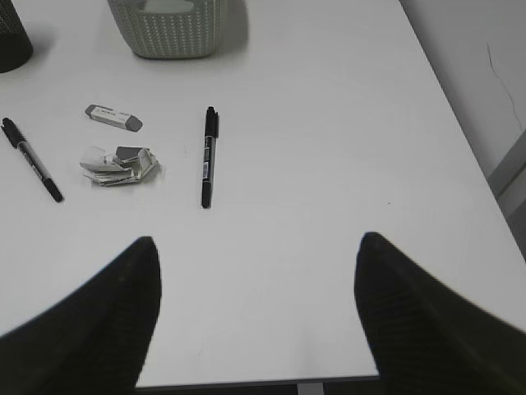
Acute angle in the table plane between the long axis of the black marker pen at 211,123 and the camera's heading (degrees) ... 4
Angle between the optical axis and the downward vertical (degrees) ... 35
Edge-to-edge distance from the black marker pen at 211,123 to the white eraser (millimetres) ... 73
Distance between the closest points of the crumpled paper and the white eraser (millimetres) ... 54
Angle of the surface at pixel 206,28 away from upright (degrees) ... 8
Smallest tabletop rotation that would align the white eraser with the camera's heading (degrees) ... 72
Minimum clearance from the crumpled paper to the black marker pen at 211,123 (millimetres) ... 44
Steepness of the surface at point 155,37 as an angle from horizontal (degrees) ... 83
